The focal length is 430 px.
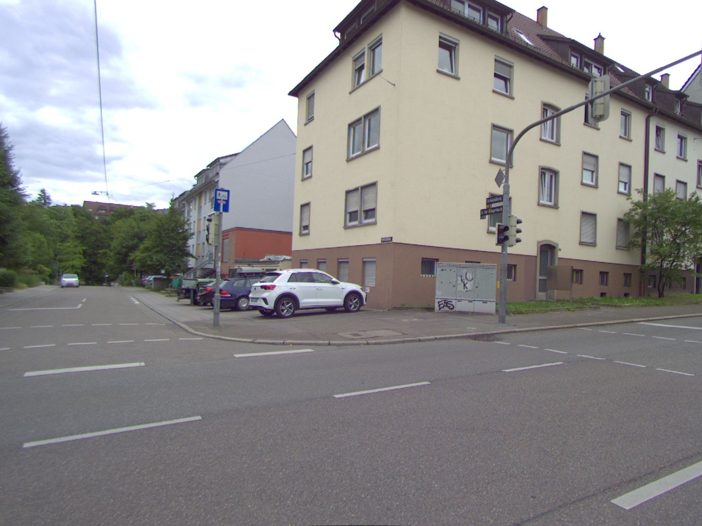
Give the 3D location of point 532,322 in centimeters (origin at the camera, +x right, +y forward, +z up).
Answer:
(520, 1226, -164)

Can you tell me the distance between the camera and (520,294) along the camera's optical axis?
19.4 m

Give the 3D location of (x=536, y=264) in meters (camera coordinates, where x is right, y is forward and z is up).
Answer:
(8.83, 20.34, -0.07)

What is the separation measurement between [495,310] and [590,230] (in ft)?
43.1

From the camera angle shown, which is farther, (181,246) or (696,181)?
(181,246)

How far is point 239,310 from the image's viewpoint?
16.7 metres

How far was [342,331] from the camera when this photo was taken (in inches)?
401

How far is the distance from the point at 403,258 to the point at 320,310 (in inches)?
143

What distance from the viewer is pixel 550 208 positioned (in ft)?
67.3

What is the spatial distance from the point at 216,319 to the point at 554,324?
9.96 m

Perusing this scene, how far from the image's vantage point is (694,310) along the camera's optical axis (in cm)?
1675

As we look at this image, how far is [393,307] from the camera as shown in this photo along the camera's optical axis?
1521 cm

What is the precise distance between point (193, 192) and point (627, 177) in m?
43.4

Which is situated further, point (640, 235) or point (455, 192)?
point (640, 235)

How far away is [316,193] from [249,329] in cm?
1199

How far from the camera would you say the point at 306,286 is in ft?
47.6

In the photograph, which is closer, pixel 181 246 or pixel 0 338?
pixel 0 338

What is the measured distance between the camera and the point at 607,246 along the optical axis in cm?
2281

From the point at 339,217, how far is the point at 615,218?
15.4 meters

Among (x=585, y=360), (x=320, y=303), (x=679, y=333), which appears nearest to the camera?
(x=585, y=360)

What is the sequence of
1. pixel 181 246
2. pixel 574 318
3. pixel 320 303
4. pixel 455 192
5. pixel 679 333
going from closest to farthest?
pixel 679 333 → pixel 574 318 → pixel 320 303 → pixel 455 192 → pixel 181 246

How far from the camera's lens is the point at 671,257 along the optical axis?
22059 millimetres

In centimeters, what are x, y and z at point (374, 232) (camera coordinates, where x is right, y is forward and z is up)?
(90, 1682, 113)
